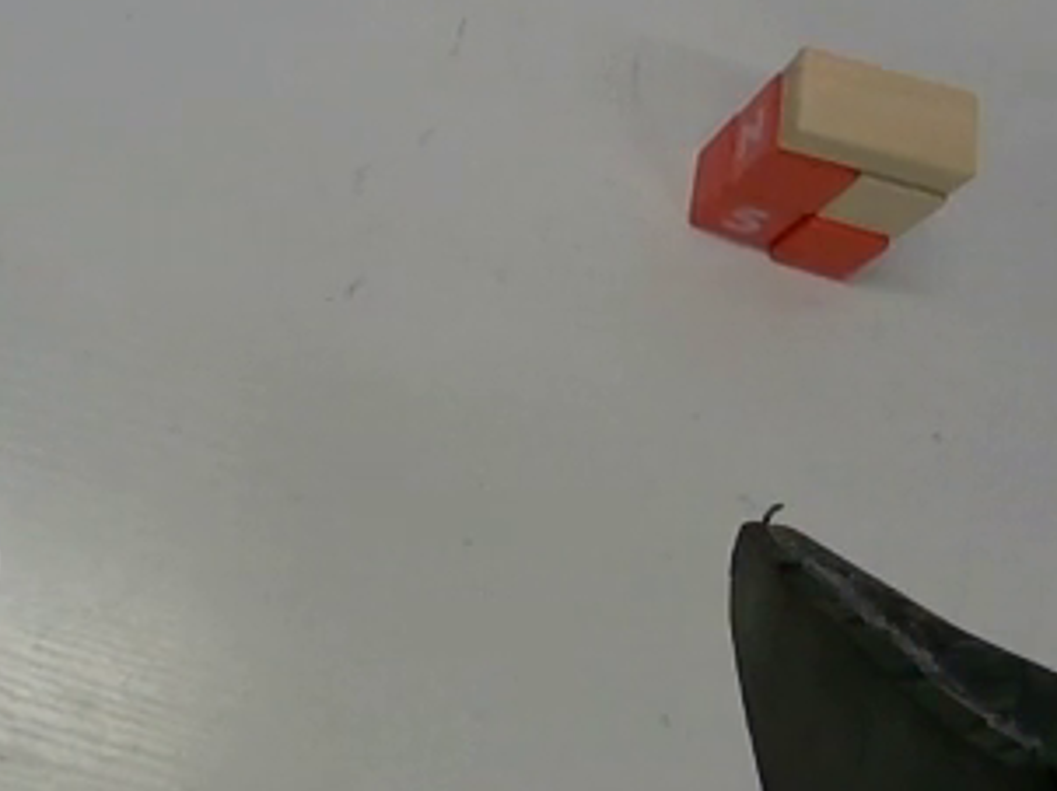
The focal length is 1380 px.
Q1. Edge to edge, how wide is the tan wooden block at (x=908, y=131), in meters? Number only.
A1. 0.031

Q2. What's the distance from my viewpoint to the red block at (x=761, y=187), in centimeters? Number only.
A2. 43.7

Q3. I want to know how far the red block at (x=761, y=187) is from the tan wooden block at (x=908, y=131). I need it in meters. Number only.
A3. 0.048

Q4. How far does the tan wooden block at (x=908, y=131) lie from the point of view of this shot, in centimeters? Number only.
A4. 41.0

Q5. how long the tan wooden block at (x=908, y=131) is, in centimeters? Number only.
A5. 6.1

